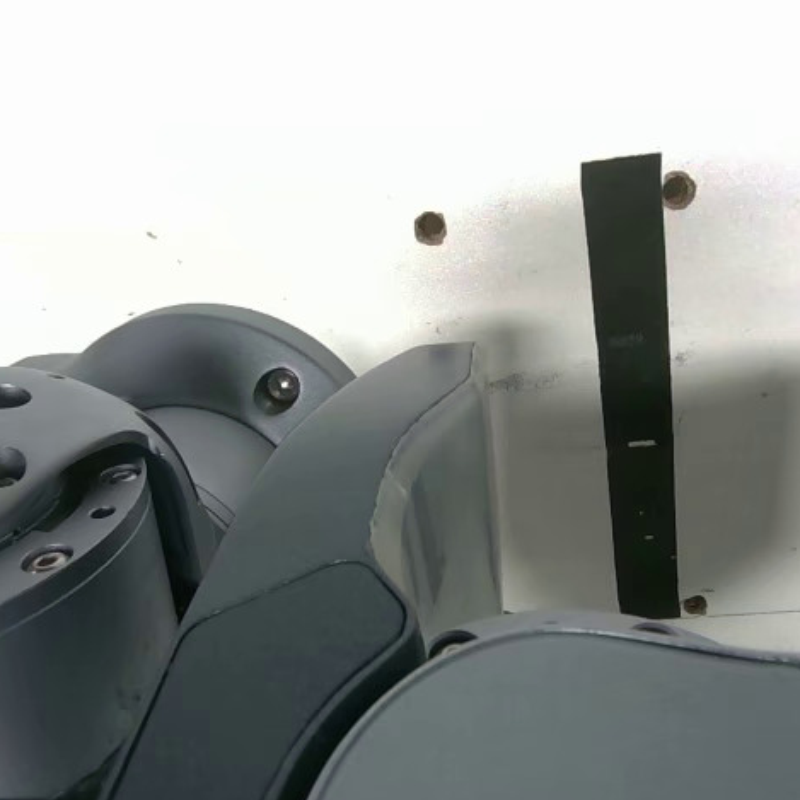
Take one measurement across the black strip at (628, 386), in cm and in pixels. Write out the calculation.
True span ~ 2.0 cm
Endpoints: (600, 388), (670, 385)
Span in the image = sqrt((670 - 600)**2 + (388 - 385)**2) = 70 px
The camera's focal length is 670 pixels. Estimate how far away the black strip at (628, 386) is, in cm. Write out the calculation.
Distance = focal length * true span / span in the image = 670 * 2.0 / 70 = 19.1 cm
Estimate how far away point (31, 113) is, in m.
0.171
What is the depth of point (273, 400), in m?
0.182
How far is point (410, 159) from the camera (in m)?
0.169
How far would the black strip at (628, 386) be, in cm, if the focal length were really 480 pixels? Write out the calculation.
Distance = focal length * true span / span in the image = 480 * 2.0 / 70 = 13.7 cm
